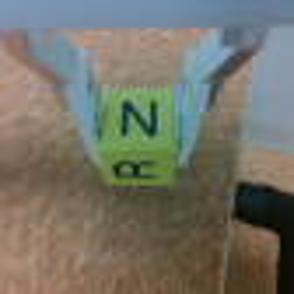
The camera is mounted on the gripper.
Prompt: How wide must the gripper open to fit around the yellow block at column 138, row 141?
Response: 0.033 m.

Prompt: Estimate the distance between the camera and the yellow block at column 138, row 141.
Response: 0.174 m.

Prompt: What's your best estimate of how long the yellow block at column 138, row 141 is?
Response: 0.050 m.

